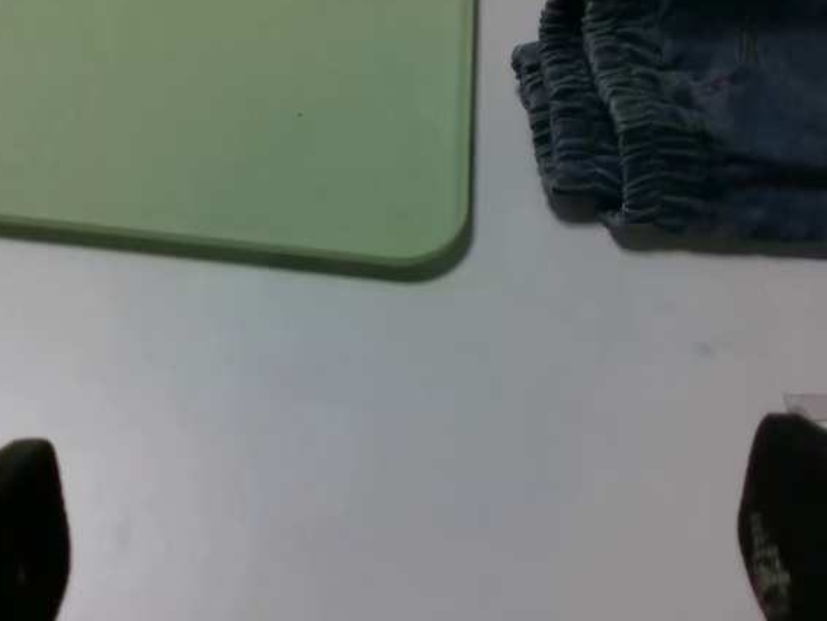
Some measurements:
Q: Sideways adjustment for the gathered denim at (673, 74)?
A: 13.4 centimeters to the right
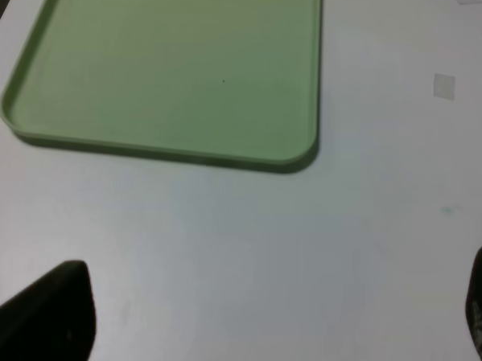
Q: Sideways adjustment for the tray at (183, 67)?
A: 7.1 centimeters to the left
